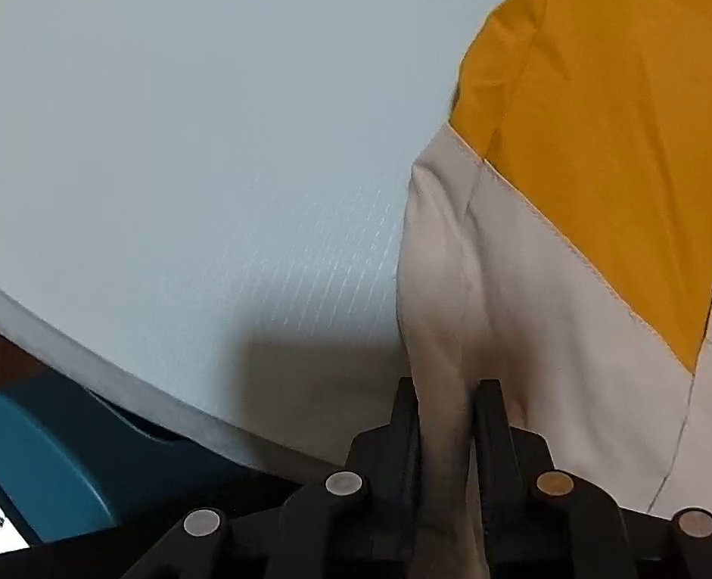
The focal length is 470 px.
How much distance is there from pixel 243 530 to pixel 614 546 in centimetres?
6.3

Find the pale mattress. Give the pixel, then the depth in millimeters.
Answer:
[151, 64], 166 millimeters

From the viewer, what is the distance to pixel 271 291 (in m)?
0.149

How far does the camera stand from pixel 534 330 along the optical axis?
132mm

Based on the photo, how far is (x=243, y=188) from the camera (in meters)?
0.155

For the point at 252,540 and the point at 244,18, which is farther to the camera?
the point at 244,18

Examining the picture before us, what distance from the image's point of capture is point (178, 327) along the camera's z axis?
0.151 m

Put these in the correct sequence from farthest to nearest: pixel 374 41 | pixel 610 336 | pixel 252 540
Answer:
1. pixel 374 41
2. pixel 610 336
3. pixel 252 540

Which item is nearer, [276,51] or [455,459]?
[455,459]

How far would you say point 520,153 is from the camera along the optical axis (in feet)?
0.454

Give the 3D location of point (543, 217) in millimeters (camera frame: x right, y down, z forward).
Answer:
(58, -23, 136)

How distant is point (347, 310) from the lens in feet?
0.481

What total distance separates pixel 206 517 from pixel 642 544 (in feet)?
0.254

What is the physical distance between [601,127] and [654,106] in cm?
2.9

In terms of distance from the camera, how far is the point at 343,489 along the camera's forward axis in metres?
0.079

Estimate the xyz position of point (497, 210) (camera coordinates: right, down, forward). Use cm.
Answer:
(4.3, -2.5, 13.7)

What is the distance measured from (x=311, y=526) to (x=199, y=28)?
7.33 inches

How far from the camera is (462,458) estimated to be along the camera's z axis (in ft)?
0.365
